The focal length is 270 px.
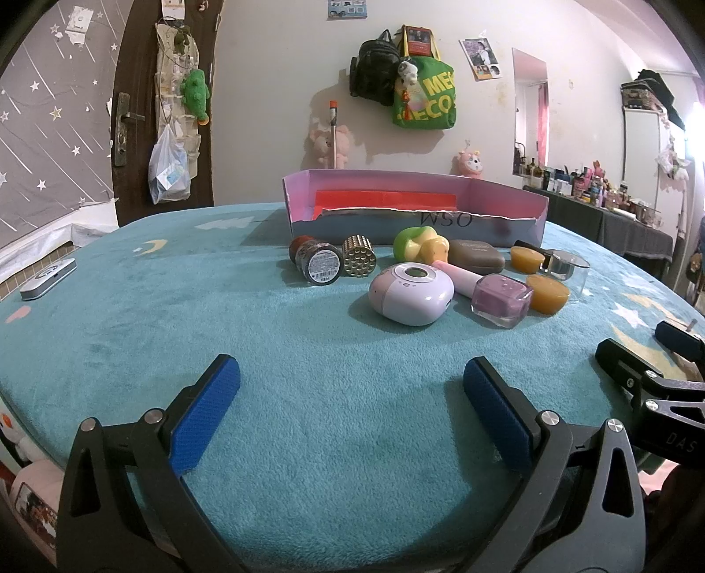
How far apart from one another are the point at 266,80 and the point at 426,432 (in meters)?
1.567

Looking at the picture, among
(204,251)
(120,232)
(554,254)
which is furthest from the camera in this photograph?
(120,232)

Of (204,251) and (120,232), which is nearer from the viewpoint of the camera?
(204,251)

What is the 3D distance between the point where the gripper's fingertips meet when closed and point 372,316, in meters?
0.033

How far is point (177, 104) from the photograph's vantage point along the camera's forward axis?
77.4 cm

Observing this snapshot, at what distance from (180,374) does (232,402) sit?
3.4 cm

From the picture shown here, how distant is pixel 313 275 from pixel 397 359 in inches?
3.54

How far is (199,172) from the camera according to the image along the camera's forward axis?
114.9 cm

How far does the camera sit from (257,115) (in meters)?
1.179

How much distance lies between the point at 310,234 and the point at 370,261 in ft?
0.267

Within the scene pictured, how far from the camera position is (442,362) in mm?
120

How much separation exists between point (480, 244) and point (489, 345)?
0.132 metres

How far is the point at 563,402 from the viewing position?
8.6cm

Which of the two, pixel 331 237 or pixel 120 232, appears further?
pixel 120 232

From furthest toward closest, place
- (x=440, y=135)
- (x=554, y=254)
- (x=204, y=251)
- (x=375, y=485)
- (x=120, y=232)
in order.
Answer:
(x=440, y=135)
(x=120, y=232)
(x=204, y=251)
(x=554, y=254)
(x=375, y=485)

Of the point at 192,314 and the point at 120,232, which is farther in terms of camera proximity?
the point at 120,232

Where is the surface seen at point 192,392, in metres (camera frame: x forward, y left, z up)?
(0.076, 0.054, -0.038)

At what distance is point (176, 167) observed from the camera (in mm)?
792

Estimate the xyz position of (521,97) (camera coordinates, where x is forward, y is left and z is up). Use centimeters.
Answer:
(322.1, -298.3, 321.4)

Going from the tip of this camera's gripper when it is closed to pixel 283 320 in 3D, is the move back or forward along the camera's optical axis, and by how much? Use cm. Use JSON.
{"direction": "forward", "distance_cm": 2.1}

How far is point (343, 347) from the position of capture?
5.16 inches

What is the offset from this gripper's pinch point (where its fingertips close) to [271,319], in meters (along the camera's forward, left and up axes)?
(0.021, 0.045, 0.013)

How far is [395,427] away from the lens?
3.47 inches

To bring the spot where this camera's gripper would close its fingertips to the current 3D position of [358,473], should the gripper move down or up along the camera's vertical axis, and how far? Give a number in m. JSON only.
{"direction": "down", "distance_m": 0.027}

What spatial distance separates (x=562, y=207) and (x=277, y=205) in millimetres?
1338

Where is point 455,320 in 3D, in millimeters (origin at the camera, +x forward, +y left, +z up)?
(151, -62, -23)

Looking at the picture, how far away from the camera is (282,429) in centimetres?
8.6
